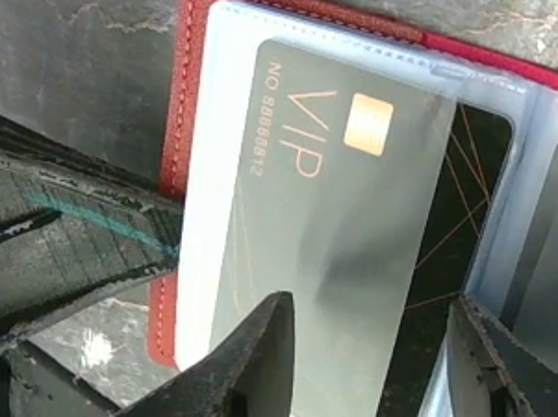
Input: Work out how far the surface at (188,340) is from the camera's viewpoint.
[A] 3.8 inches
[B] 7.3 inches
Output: B
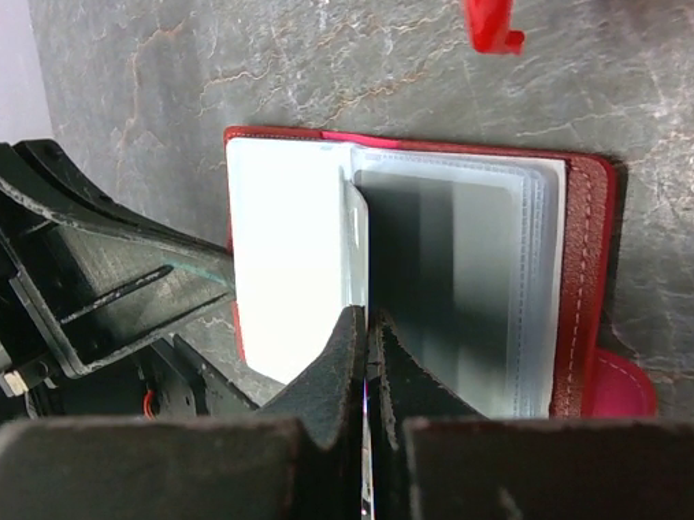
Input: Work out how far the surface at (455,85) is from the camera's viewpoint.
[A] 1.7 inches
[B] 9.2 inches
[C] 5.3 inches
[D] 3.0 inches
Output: C
